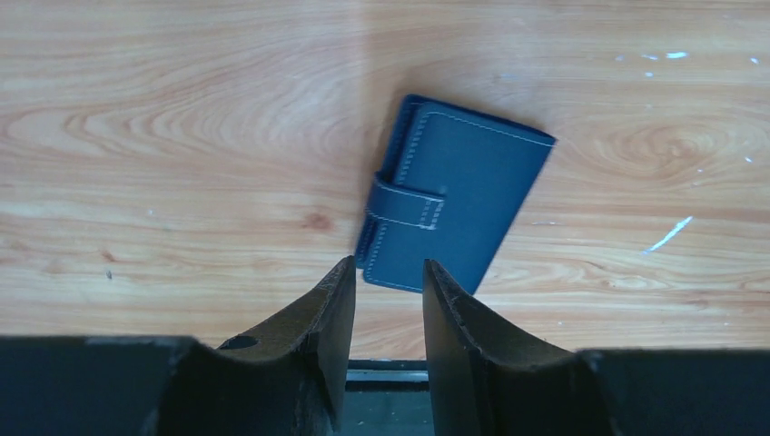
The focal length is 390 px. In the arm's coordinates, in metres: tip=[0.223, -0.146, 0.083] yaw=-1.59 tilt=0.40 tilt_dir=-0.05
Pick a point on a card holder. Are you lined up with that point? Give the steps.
Card holder: pixel (453, 181)
Going straight down, the gripper lands at: (387, 208)
Gap right in the picture: about 0.032 m
Gap up in the picture: about 0.014 m
Picture right, in the arm's axes = (cos(yaw), sin(yaw)) = (cos(-1.59), sin(-1.59)) = (-0.019, -1.000)
Picture up, in the arm's axes = (-sin(yaw), cos(yaw)) = (1.000, -0.019)
Move = gap right * picture right + gap up * picture up = 0.032 * (-0.019, -1.000) + 0.014 * (1.000, -0.019) = (0.013, -0.032) m
Target = tip + move = (0.223, -0.146) + (0.013, -0.032) = (0.236, -0.178) m
Distance to move = sqrt(0.013^2 + (-0.032)^2) = 0.035 m
Lined up (within 0.02 m)? 0.035 >= 0.02, so no
